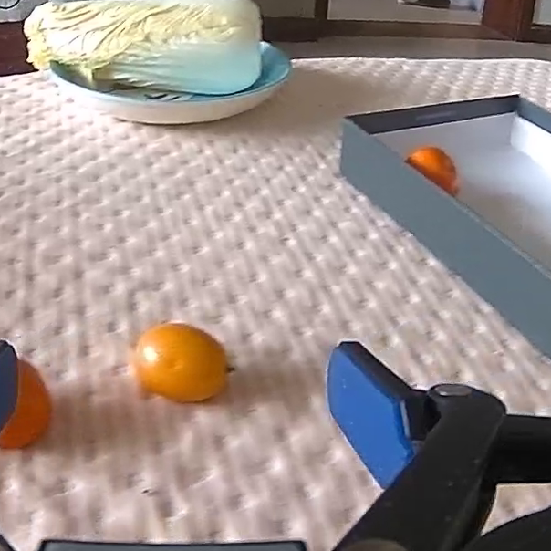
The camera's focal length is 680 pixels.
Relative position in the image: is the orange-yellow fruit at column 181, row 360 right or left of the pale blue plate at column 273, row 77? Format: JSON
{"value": "left"}
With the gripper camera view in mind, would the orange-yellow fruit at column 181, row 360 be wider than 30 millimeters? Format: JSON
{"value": true}
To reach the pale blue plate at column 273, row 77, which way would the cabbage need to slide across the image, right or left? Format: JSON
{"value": "right"}
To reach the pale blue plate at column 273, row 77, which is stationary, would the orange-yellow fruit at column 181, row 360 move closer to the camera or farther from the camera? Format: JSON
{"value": "farther"}
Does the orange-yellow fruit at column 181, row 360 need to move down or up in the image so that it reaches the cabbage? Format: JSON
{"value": "up"}
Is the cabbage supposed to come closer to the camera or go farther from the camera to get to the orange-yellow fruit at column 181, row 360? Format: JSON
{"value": "closer"}
